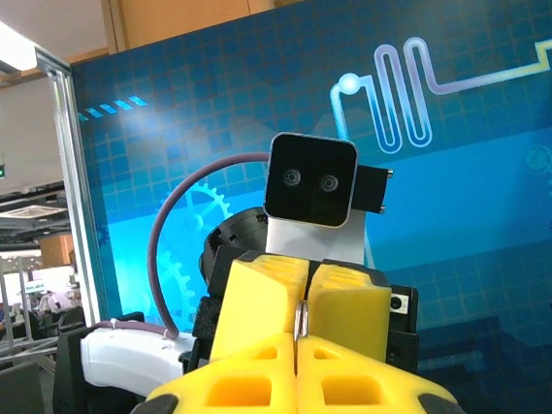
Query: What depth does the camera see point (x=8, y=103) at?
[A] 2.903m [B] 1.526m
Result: A
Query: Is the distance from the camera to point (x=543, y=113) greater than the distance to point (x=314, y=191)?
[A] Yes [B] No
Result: A
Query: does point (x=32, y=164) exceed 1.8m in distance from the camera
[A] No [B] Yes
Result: B
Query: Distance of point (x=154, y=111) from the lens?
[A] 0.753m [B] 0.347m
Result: A
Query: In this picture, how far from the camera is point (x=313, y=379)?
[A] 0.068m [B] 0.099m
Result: A
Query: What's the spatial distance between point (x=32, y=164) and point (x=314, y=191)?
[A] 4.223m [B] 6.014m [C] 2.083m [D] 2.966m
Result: A
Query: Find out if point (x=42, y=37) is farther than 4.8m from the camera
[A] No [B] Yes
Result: A
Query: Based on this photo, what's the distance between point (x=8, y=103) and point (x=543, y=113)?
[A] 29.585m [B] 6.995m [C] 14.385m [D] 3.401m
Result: D
